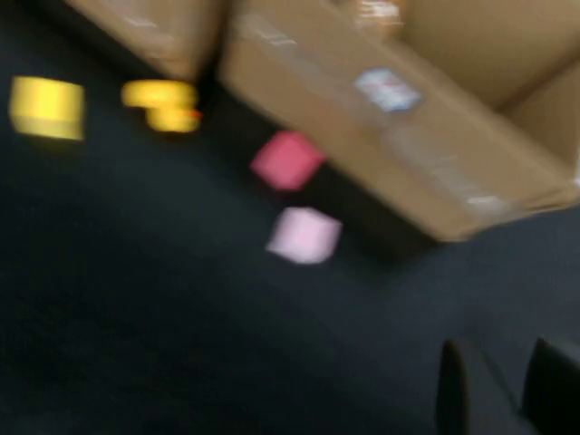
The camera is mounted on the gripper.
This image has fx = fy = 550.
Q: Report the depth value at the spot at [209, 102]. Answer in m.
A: It's about 0.55 m away.
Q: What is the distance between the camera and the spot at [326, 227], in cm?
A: I'd say 52 cm.
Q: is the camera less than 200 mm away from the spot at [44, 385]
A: no
